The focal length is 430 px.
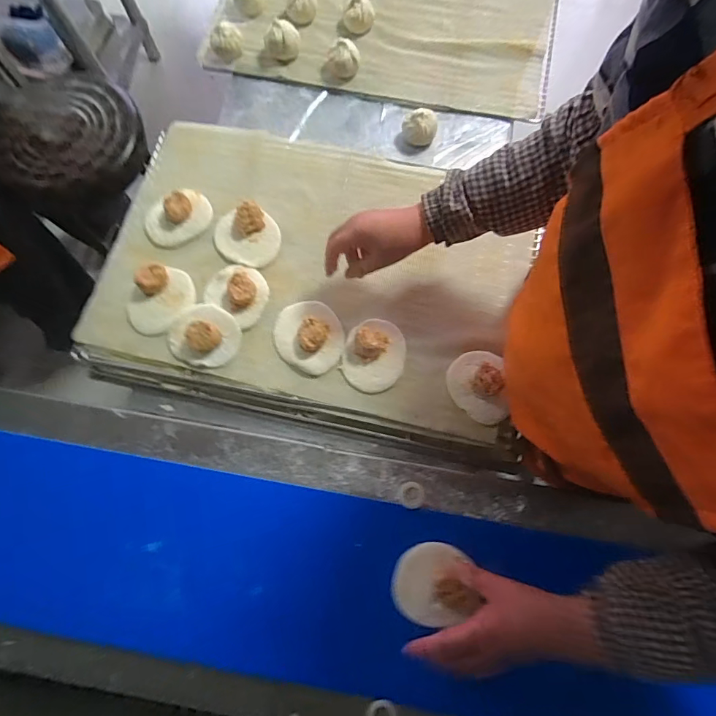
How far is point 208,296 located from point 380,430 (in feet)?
0.998

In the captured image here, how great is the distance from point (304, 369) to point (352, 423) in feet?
0.315

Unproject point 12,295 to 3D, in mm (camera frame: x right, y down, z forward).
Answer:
(-866, -156, 1066)

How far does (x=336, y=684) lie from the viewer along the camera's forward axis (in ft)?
1.554

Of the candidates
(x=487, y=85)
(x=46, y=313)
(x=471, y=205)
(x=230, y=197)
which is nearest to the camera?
(x=471, y=205)

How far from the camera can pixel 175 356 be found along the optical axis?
0.576 metres

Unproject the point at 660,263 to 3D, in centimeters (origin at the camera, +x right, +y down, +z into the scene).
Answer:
(15.8, -5.0, 22.3)

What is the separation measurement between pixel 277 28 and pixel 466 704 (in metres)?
0.978

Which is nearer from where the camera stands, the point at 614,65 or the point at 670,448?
the point at 670,448

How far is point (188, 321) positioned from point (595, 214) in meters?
0.490

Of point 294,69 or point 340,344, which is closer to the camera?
point 340,344

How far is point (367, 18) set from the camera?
2.414 feet

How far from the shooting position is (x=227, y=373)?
0.570m

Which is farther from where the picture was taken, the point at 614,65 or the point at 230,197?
the point at 230,197

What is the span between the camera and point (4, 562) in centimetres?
50.3

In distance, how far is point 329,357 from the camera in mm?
565

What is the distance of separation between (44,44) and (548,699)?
7.053 ft

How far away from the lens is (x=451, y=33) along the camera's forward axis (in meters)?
0.754

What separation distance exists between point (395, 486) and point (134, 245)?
506 millimetres

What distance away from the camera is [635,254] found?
0.234m

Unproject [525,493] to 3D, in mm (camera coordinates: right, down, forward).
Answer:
(205, 166, 522)

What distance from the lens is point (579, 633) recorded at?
13.74 inches

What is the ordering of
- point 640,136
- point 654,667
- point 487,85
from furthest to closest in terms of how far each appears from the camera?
point 487,85 → point 654,667 → point 640,136
